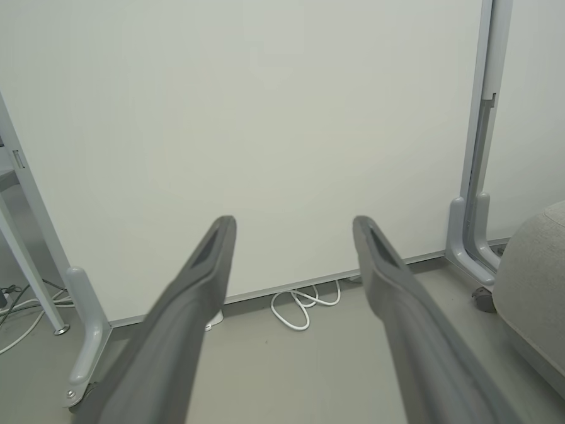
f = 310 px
camera to the spot at [108, 249] longer than camera to the spot at [263, 418]?
a. Yes
b. No
a. Yes
At what distance from the camera does the spot at [271, 101] appear?
a. 302 mm
b. 435 mm
c. 626 mm
c. 626 mm
How far away does the spot at [553, 419] sit from the point where this was shot?
a. 288 mm
b. 495 mm
b. 495 mm
How far from the camera would you say the spot at [518, 371] is?
a. 271 mm
b. 126 mm
c. 1260 mm
d. 585 mm
d. 585 mm
Work out how far the spot at [72, 103] is from the camera's viewpoint.
a. 579 mm
b. 295 mm
a. 579 mm
For this image, determine the depth of the spot at [218, 125].
a. 443 mm
b. 219 mm
c. 311 mm
d. 631 mm
d. 631 mm
The spot at [271, 101] and the spot at [218, 125]: distance?
a. 60 mm
b. 117 mm
c. 31 mm
b. 117 mm
What distance is there between the spot at [72, 103] and the spot at [263, 418]?
a. 693 mm
b. 459 mm
a. 693 mm
